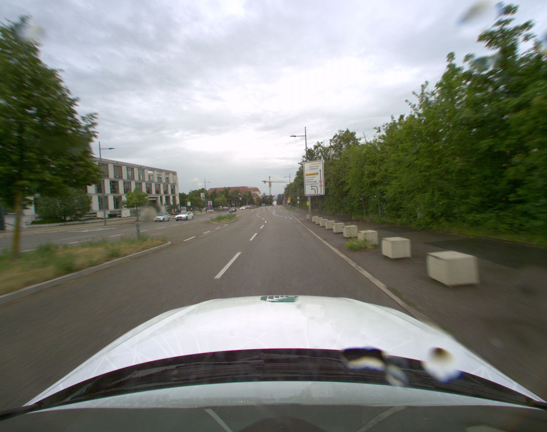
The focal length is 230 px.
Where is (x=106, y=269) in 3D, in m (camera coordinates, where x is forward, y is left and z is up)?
(6.12, 4.32, -1.36)

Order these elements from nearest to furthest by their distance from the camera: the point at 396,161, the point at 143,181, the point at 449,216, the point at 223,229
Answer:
the point at 449,216
the point at 396,161
the point at 223,229
the point at 143,181

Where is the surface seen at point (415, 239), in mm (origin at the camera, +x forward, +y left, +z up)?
(8030, -4942, -813)

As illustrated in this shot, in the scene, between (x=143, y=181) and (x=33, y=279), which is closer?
(x=33, y=279)

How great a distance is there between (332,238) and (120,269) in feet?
25.5

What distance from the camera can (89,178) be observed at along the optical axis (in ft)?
25.9

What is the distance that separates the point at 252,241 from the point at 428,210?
786 cm

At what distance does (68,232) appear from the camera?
2329 cm

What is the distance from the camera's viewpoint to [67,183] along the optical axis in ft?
26.1

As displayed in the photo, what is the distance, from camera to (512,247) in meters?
5.99

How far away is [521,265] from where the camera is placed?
457cm

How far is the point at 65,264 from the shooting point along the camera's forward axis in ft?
18.0

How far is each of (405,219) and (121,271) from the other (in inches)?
510

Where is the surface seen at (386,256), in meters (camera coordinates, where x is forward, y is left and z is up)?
(6.13, -3.01, -1.04)

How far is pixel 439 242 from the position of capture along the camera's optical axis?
7.35 m

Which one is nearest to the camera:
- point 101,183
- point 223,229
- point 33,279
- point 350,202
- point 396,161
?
point 33,279

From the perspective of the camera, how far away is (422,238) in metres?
8.20

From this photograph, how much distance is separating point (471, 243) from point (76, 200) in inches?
1803

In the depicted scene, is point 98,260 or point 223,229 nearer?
point 98,260

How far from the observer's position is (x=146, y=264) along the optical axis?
657 centimetres

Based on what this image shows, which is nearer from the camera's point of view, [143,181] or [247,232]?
[247,232]

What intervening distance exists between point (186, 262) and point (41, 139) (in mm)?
5761

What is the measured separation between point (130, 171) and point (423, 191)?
2882 inches
